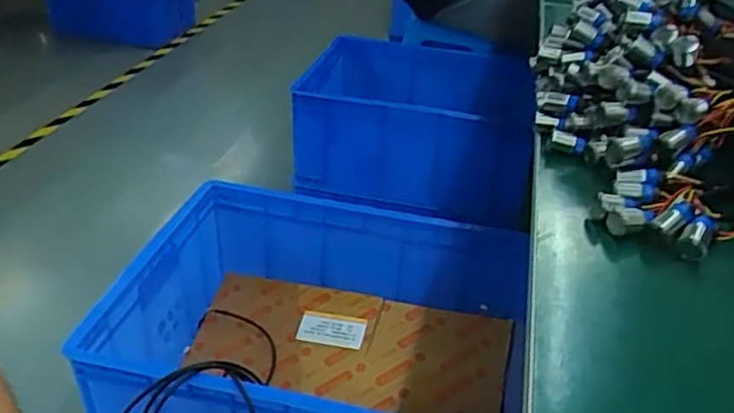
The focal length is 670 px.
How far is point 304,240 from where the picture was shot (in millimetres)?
1058

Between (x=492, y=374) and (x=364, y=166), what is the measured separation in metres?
0.627

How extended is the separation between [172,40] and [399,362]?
2.195m

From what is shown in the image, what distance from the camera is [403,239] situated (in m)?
1.018

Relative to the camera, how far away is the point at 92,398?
0.756 m

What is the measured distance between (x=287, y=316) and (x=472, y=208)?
0.489 meters

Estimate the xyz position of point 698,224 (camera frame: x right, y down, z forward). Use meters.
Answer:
(0.231, 0.013, 0.469)

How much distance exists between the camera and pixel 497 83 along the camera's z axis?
58.15 inches

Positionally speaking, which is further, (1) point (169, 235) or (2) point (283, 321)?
(2) point (283, 321)

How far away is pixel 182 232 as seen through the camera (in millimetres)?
973

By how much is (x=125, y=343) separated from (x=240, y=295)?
228mm

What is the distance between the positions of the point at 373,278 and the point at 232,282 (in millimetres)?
225

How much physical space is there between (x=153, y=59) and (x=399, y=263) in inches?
75.85

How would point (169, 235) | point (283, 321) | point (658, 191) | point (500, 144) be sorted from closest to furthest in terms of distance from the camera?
1. point (658, 191)
2. point (169, 235)
3. point (283, 321)
4. point (500, 144)

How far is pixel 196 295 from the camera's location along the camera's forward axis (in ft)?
3.358

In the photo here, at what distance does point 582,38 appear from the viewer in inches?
26.12

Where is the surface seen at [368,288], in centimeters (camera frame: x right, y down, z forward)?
(0.2, 13.0, 105.8)

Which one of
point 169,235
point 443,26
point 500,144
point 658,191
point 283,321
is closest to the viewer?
point 658,191

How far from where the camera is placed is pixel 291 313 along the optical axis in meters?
1.025

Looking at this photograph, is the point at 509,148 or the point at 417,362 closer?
the point at 417,362

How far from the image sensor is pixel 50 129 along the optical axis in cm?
209.8

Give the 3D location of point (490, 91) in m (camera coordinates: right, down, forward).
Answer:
(0.276, -0.258, 1.492)

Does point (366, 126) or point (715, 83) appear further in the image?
point (366, 126)
